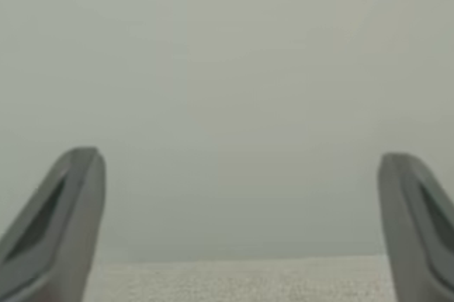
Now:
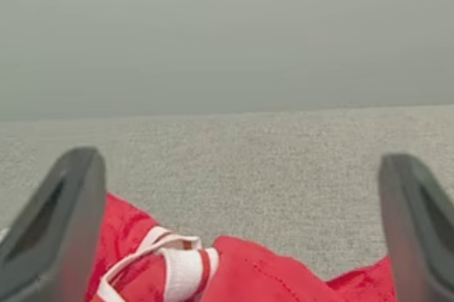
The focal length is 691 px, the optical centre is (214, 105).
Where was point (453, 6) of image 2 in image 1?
out of view
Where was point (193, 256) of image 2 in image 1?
out of view
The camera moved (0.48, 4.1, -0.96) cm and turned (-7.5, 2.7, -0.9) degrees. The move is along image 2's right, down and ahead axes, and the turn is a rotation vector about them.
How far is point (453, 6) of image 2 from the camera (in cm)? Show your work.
Same point in image 1: out of view, so can't triangulate
Depth by eye ≈ 66.1 cm
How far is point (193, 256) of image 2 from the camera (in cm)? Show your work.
Same point in image 1: out of view, so can't triangulate
Depth by eye ≈ 25.6 cm
